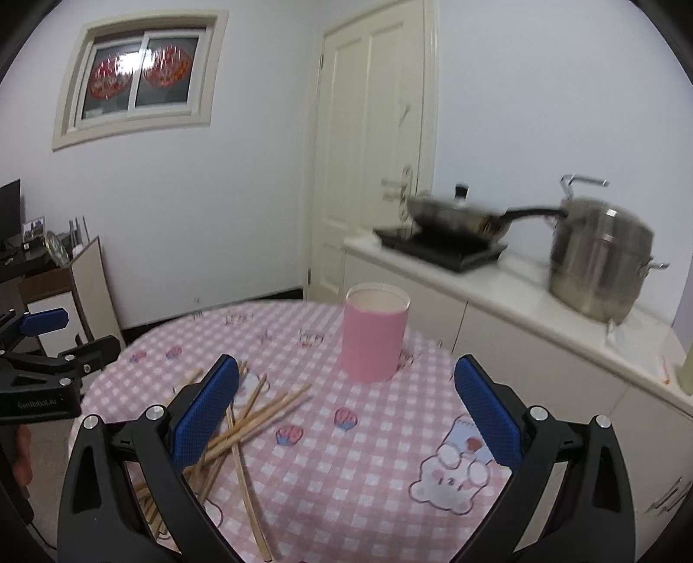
1. Compared to the pink cup at <375, 336>, how much farther from the lens is point <186, 93>?
A. 20.3 inches B. 30.2 inches
B
2. Compared to the chopsticks at <256, 416>, how much farther from the lens is the pan at <455, 215>?
A. 12.7 inches B. 21.4 inches
A
3. Compared to point <527, 360>, how much farther from the lens is point <482, 77>?
A. 11.3 inches B. 19.6 inches
A
4. Compared to point <559, 237>, how much farther from the lens is point <343, 96>?
A. 31.7 inches B. 16.2 inches C. 61.8 inches
A
5. Compared to point <382, 231>, how much farther from the lens is point <431, 169>?
A. 7.3 inches B. 16.8 inches C. 11.1 inches D. 4.8 inches
C
6. What's the 3D distance the chopsticks at <256, 416> to the pink cup at <375, 336>?
A. 9.4 inches B. 6.4 inches
B
